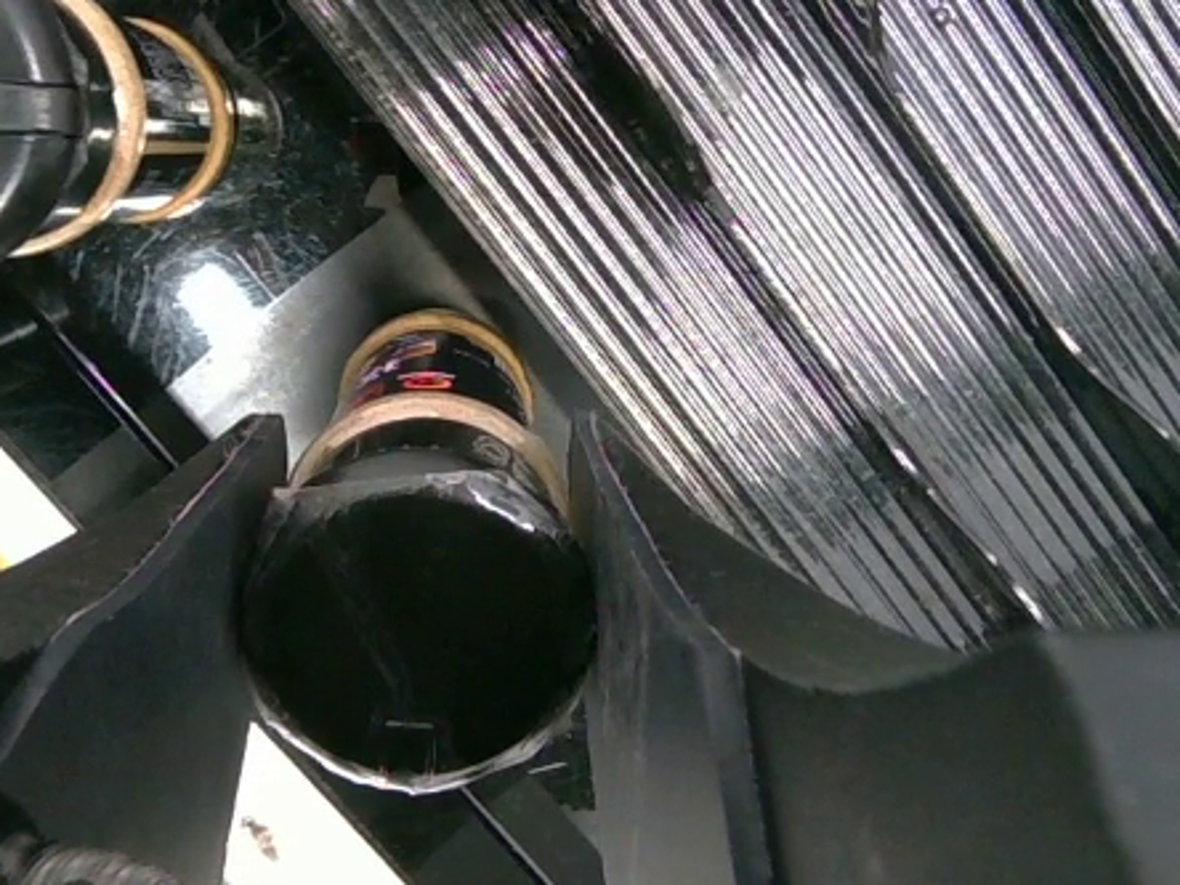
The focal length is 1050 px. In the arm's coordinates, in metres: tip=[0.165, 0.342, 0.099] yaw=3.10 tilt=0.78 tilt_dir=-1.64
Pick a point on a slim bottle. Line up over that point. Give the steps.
Slim bottle: at (423, 378)
Spot straight below the gripper: (427, 445)
Error right in the picture ≈ 0.000 m
Error up in the picture ≈ 0.006 m
Picture right, in the arm's axes = (cos(yaw), sin(yaw)) = (cos(3.10), sin(3.10)) = (-0.999, 0.042)
Picture up, in the arm's axes = (-sin(yaw), cos(yaw)) = (-0.042, -0.999)
Move = error right * picture right + error up * picture up = 0.000 * (-0.999, 0.042) + 0.006 * (-0.042, -0.999) = (0.000, -0.006) m
Goal = tip + move = (0.165, 0.342) + (0.000, -0.006) = (0.165, 0.336) m
Length of the move = sqrt(0.000^2 + (-0.006)^2) = 0.006 m
Lined up to begin with (within 0.02 m)? 0.006 < 0.02, so yes
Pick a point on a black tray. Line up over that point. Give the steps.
Black tray: at (896, 25)
Spot straight below the gripper: (427, 445)
Error right in the picture ≈ 0.095 m
Error up in the picture ≈ 0.072 m
Picture right, in the arm's axes = (cos(yaw), sin(yaw)) = (cos(3.10), sin(3.10)) = (-0.999, 0.042)
Picture up, in the arm's axes = (-sin(yaw), cos(yaw)) = (-0.042, -0.999)
Move = error right * picture right + error up * picture up = 0.095 * (-0.999, 0.042) + 0.072 * (-0.042, -0.999) = (-0.098, -0.068) m
Goal = tip + move = (0.165, 0.342) + (-0.098, -0.068) = (0.067, 0.274) m
Length of the move = sqrt((-0.098)^2 + (-0.068)^2) = 0.119 m
Lined up to begin with (within 0.02 m)? 0.119 >= 0.02, so no
